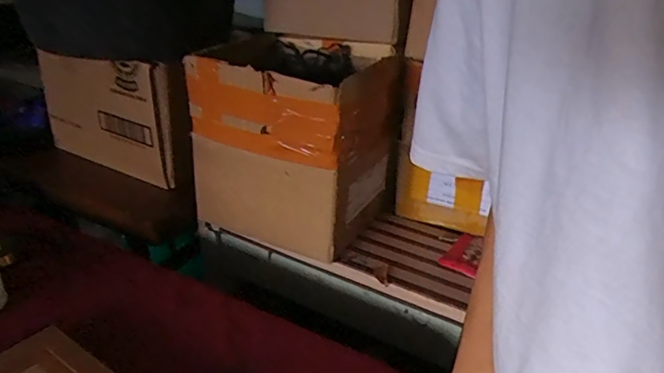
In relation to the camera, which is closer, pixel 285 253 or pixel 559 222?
pixel 559 222

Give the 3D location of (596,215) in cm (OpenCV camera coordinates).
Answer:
(13.2, 1.4, 24.1)

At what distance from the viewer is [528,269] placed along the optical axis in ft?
0.936

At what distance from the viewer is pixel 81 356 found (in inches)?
23.57

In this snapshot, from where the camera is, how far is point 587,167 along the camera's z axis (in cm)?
24.0

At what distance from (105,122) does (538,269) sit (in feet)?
3.001

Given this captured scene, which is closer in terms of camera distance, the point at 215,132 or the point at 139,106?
the point at 215,132

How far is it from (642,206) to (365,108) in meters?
0.554

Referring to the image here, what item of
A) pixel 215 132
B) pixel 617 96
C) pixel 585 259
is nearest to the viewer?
pixel 617 96

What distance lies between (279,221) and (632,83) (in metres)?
0.629

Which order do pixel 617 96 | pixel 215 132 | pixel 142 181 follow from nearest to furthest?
pixel 617 96
pixel 215 132
pixel 142 181

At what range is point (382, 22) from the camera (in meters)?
1.024

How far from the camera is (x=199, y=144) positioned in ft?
2.704

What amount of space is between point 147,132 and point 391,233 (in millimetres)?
503

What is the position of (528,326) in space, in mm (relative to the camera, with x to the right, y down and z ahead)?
(116, 83, 287)

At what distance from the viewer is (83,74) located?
930mm

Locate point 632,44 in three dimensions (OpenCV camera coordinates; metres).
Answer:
(0.131, -0.062, 0.211)

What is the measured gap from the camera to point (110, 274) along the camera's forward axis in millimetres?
792

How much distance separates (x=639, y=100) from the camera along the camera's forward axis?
213 millimetres

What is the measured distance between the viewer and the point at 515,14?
0.270 metres

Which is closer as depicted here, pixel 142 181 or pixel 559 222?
pixel 559 222

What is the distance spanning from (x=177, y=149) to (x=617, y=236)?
826 millimetres

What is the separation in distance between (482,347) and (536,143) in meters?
0.230
